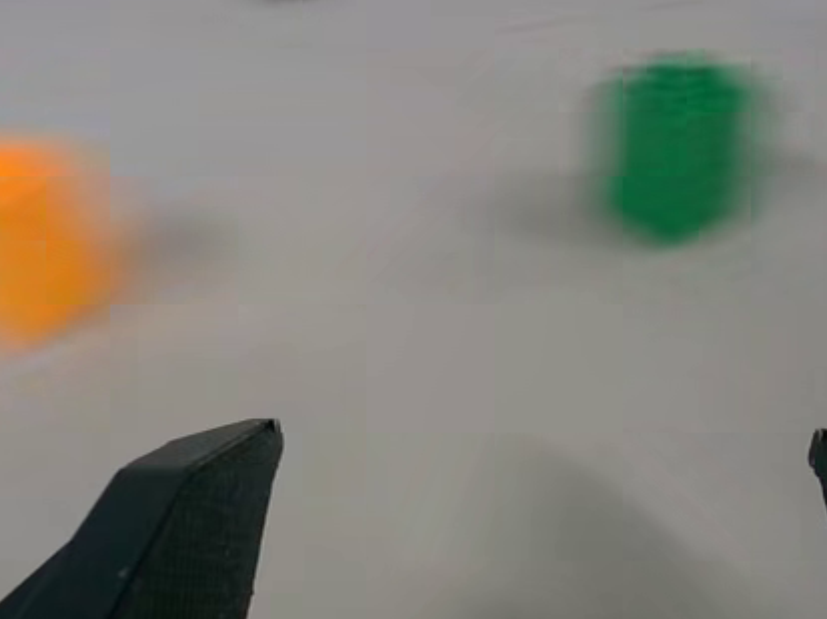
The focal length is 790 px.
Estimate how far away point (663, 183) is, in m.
0.215
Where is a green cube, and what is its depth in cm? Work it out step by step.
Location: (679, 111)
Edges: (677, 57), (677, 241)
Size in the image = 241 - 57 = 184 px
Real size ≈ 5.1 cm
Depth = focal length × real size / size in the image = 790 × 5.1 / 184 = 21.9 cm
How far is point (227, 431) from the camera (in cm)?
9.2
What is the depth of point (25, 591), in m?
0.063
